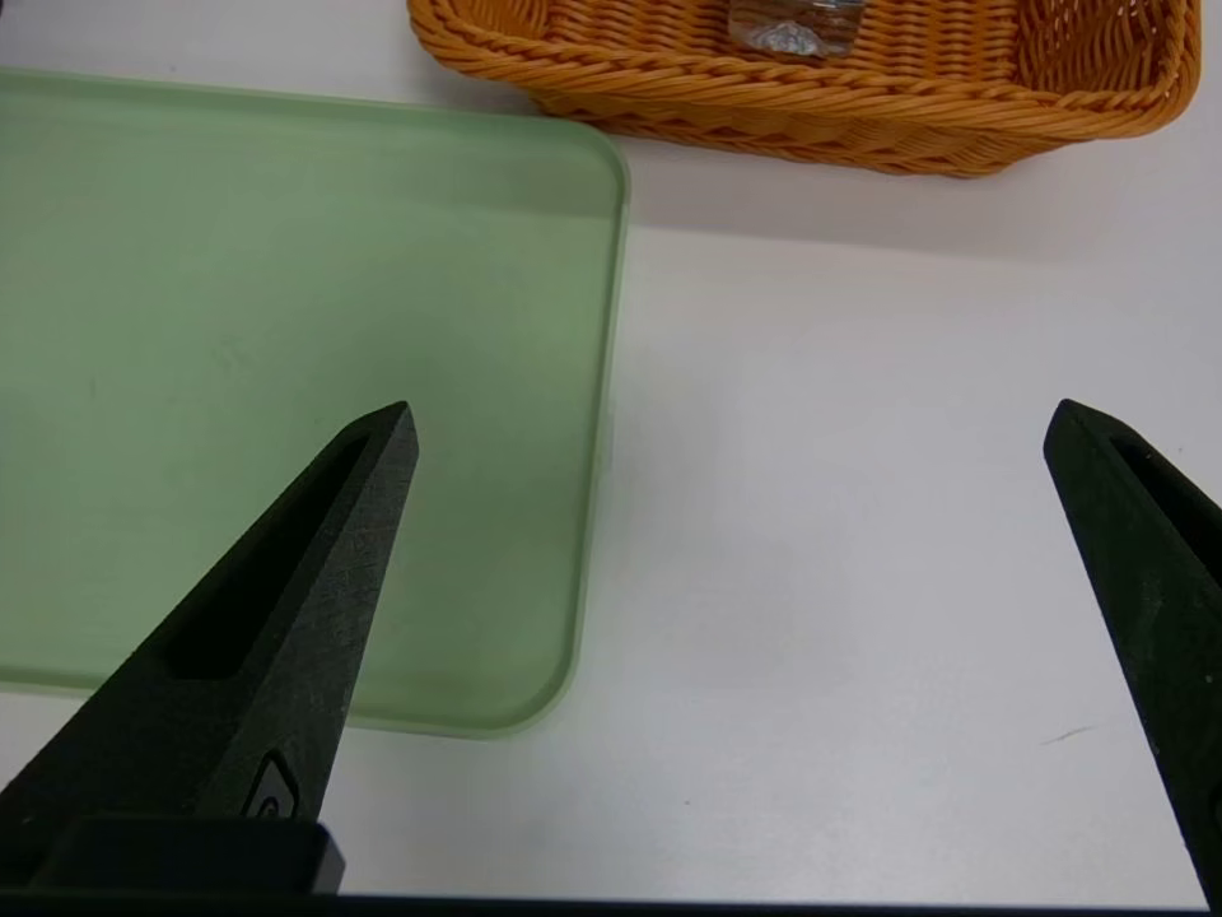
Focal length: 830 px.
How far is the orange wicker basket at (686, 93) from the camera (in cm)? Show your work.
Physical span ≈ 24.5 cm
Opposite edges: (522, 87), (1194, 87)
Span in pixels = 1194 - 522 = 672 px
Depth = focal length × physical span / span in pixels = 830 × 24.5 / 672 = 30.3 cm
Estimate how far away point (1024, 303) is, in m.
0.37
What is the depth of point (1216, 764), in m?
0.08
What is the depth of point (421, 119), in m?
0.38
